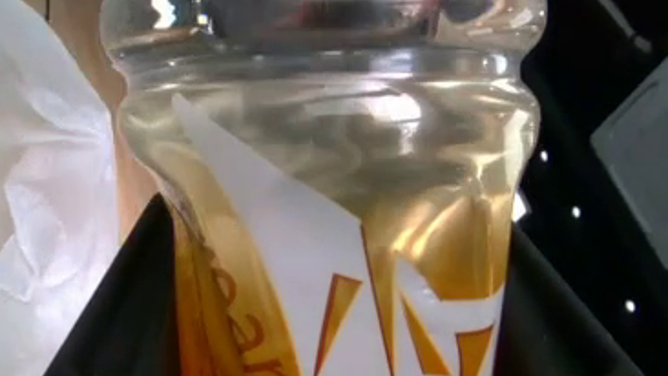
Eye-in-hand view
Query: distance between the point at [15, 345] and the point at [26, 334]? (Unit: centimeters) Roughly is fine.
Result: 1 cm
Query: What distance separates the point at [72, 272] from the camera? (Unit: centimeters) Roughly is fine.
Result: 38 cm
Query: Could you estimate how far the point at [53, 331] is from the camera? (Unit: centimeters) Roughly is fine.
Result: 34 cm
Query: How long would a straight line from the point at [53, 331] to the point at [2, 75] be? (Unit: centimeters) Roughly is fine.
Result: 15 cm
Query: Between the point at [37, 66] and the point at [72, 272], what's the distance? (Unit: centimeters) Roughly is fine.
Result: 13 cm
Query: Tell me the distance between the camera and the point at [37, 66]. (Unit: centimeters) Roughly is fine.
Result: 34 cm
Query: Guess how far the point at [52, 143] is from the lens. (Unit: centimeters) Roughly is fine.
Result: 37 cm
